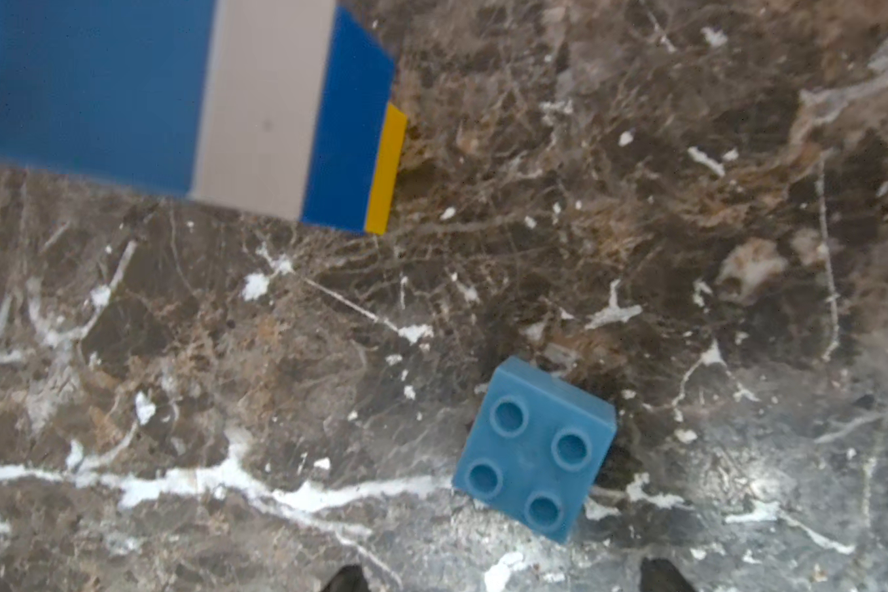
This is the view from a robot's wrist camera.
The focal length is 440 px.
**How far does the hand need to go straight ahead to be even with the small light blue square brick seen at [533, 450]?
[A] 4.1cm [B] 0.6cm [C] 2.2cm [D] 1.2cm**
[C]

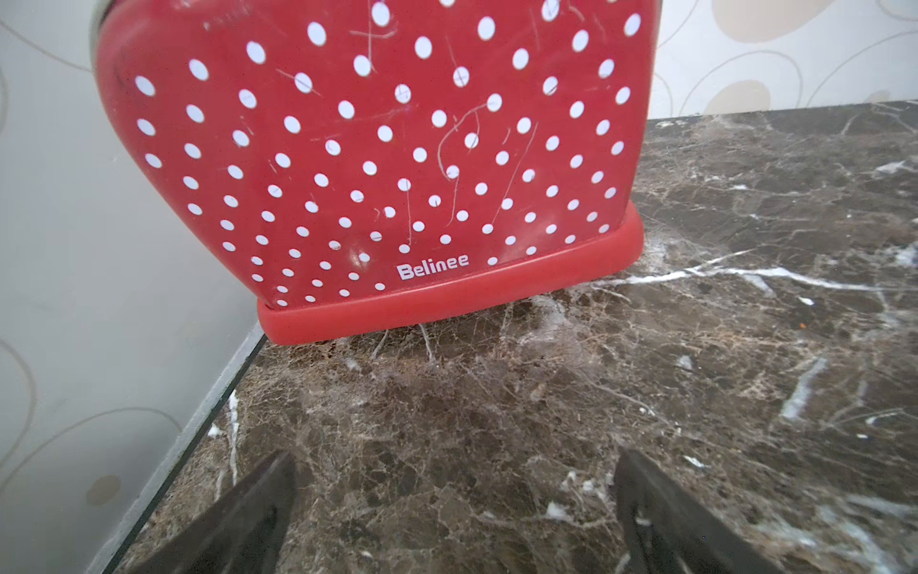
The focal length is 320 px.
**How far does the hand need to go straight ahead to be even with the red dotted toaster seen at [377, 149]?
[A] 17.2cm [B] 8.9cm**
[B]

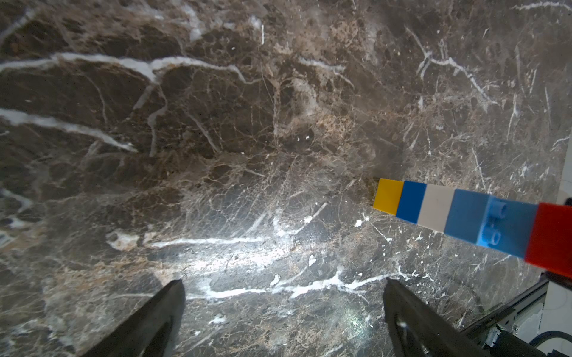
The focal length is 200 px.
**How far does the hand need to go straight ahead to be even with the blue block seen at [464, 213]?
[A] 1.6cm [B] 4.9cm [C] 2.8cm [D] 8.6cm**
[B]

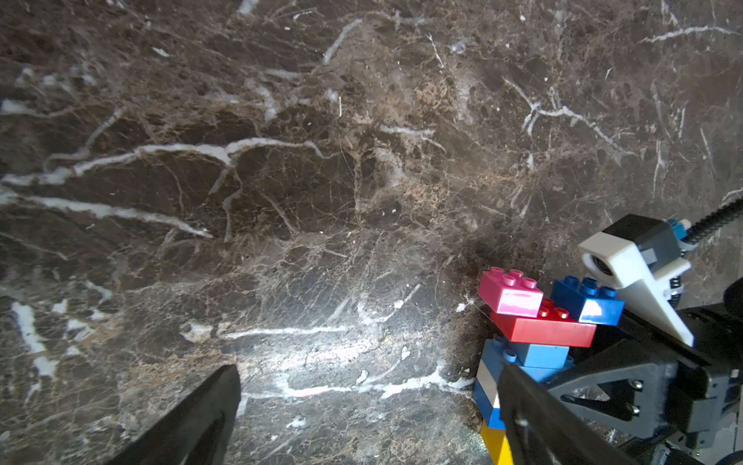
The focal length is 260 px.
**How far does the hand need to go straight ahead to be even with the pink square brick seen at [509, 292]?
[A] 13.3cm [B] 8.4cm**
[B]

